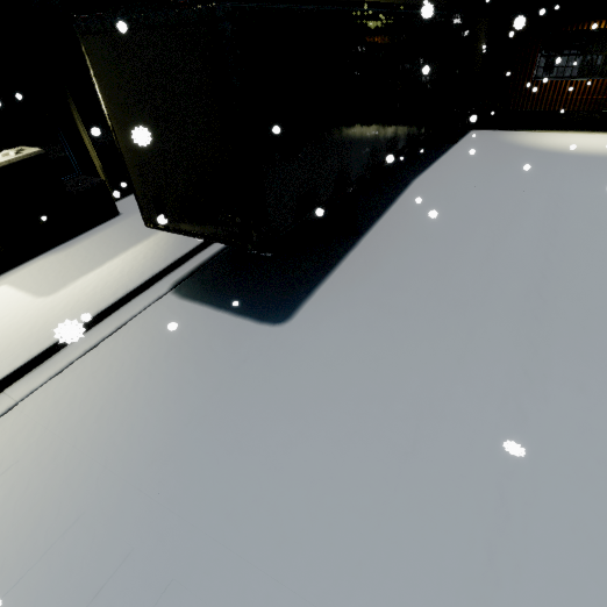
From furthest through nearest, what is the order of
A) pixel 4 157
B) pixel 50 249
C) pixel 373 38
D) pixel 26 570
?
pixel 50 249, pixel 4 157, pixel 373 38, pixel 26 570

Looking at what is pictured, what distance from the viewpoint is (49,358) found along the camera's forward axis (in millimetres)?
6219

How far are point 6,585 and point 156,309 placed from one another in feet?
14.4

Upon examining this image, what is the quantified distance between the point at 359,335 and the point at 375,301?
0.92 meters

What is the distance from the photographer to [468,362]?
205 inches

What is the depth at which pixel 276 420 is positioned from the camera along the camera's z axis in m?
4.81

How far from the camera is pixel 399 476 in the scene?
4019 millimetres

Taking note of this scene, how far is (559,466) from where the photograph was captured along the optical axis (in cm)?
389

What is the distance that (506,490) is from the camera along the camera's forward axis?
3758 mm

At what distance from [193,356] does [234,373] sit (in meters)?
0.87

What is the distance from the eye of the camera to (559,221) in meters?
8.11

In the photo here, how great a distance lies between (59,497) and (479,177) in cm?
1175

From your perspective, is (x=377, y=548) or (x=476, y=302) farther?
(x=476, y=302)

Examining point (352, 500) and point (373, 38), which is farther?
point (373, 38)

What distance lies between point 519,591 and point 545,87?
17684mm

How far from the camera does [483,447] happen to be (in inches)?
164

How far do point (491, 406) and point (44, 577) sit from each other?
17.3ft

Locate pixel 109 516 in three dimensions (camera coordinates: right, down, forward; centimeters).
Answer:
(-213, 237, 404)

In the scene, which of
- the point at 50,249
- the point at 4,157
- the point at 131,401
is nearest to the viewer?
the point at 131,401

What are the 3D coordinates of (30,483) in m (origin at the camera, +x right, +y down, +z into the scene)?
(-3.30, 2.20, 4.49)

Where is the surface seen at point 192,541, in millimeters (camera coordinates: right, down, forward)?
(-1143, 2470, 3736)

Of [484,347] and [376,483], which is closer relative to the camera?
[376,483]

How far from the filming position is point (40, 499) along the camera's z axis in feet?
14.2
